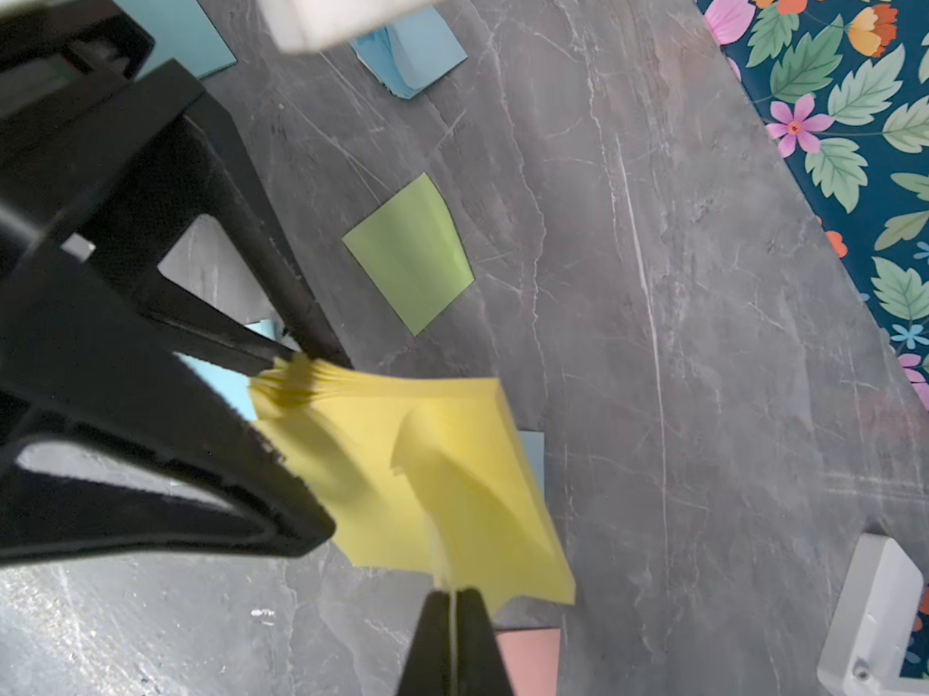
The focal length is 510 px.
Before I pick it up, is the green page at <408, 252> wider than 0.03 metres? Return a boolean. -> True
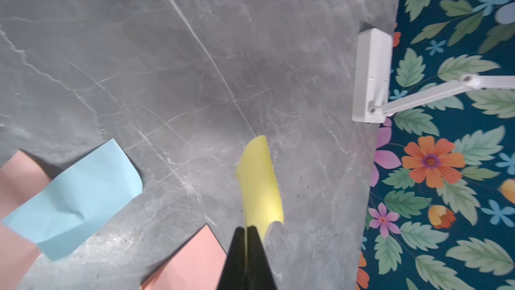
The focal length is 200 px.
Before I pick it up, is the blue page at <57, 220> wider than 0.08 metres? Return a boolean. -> False
